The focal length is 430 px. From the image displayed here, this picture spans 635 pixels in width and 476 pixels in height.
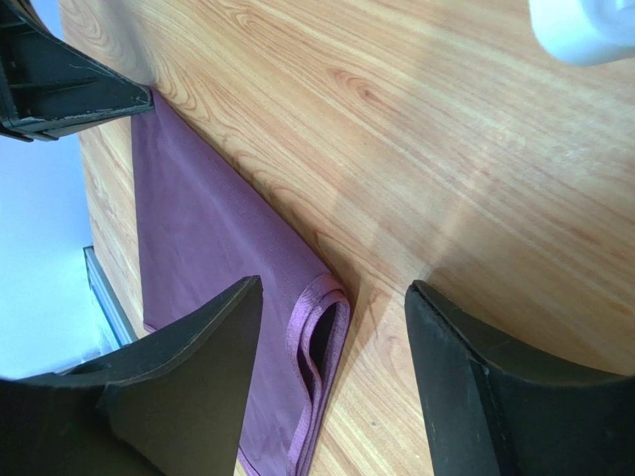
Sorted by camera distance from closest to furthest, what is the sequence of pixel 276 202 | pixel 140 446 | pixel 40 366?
1. pixel 140 446
2. pixel 276 202
3. pixel 40 366

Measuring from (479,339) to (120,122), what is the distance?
0.396 m

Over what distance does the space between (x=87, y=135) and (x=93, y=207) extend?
0.385 ft

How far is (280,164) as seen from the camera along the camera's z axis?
0.201 meters

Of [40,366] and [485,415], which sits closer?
[485,415]

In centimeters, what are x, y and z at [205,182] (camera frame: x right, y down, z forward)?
(-6.5, -3.2, 25.3)

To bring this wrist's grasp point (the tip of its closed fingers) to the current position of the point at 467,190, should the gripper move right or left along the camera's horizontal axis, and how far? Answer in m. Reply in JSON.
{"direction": "right", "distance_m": 0.038}

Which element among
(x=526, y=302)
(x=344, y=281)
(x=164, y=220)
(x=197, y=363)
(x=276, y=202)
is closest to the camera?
(x=197, y=363)

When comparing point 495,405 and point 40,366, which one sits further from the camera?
point 40,366

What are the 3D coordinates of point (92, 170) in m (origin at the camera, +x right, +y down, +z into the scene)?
(-0.277, -0.083, 0.536)

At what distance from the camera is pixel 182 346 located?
88 millimetres

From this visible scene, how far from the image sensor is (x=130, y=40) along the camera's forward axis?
1.052 feet

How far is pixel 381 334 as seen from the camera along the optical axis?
0.567ft

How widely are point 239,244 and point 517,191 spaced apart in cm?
15.3

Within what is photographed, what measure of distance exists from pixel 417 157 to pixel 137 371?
10.2cm

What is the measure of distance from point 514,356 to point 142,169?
1.068 ft

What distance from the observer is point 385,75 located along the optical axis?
5.44 inches

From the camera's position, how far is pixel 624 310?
0.320 feet

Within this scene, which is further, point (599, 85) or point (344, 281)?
point (344, 281)

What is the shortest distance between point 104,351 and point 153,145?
2.127ft

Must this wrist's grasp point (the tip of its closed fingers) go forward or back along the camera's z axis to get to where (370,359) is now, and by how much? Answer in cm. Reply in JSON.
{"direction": "forward", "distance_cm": 3.3}

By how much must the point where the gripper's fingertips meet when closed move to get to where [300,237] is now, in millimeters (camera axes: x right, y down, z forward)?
(-14, -17, 53)

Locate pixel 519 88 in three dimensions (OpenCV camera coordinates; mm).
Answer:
(51, -38, 105)

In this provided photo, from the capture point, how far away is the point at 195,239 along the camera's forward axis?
0.965ft

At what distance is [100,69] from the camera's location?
0.288 m

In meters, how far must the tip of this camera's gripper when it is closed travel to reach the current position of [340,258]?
0.034

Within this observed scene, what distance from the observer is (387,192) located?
0.151 meters
